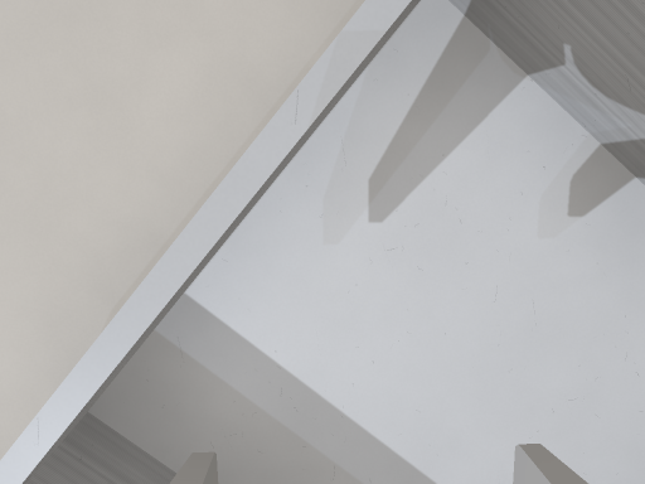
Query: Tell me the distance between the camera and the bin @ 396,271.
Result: about 167 millimeters
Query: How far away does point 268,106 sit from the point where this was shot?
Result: about 160 millimeters
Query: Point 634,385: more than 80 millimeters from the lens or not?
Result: yes
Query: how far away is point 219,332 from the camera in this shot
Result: about 169 millimeters
